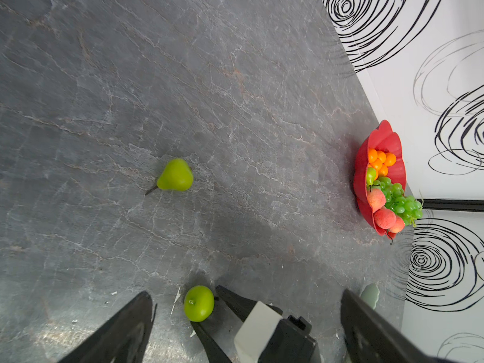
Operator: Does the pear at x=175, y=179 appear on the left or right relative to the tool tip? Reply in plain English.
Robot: Relative to my fingers, the pear at x=175, y=179 is on my left.
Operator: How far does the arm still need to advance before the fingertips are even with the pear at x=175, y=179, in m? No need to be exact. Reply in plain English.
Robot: The pear at x=175, y=179 lies ahead of the gripper tips, along the gripper axis, by 0.11 metres.
